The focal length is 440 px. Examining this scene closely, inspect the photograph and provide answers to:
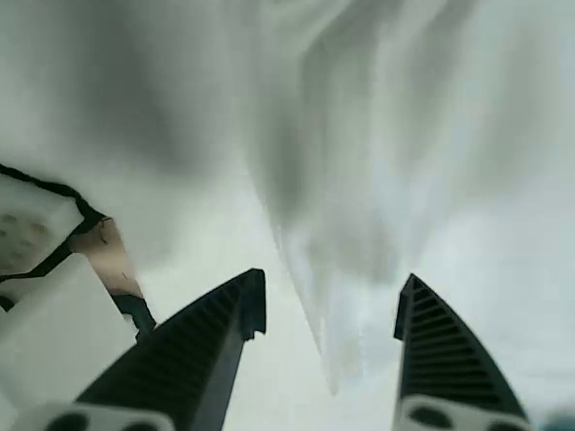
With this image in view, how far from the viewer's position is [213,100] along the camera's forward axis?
5.23 inches

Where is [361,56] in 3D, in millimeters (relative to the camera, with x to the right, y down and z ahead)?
(20, -43, 120)

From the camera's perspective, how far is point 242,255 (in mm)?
157

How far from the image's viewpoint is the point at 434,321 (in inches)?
4.16

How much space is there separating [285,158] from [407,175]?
1.48 inches

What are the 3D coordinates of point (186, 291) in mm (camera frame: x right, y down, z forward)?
(-39, 29, 169)

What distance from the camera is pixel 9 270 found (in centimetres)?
15.8

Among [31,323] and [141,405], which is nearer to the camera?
[141,405]

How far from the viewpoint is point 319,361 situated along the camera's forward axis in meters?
0.173

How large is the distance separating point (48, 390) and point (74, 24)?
10.4 centimetres

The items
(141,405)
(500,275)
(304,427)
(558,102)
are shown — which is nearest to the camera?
(141,405)

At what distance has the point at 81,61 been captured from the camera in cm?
13.5

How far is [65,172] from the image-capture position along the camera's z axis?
15.4 centimetres

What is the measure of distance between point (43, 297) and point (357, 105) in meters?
0.105

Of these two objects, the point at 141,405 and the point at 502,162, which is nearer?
the point at 141,405

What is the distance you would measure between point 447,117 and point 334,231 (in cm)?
4.9

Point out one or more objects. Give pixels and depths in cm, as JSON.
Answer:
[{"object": "white shirt", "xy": [328, 213], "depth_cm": 14.3}]

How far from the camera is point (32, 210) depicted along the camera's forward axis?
5.78 inches
